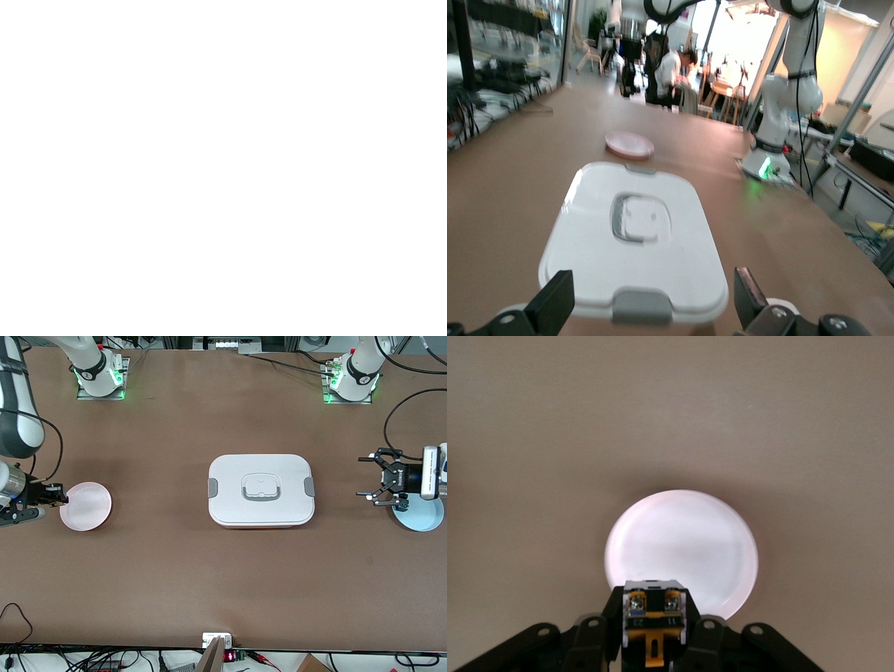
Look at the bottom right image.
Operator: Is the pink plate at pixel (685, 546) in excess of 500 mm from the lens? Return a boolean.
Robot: false
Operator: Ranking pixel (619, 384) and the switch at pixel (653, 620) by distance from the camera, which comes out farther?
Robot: pixel (619, 384)
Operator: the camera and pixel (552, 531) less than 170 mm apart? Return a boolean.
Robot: false
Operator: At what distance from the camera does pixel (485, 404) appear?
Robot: 342 mm
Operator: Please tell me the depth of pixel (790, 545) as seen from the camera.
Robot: 328 mm
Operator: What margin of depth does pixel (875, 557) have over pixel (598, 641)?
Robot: 222 mm
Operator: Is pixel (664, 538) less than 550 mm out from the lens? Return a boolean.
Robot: true
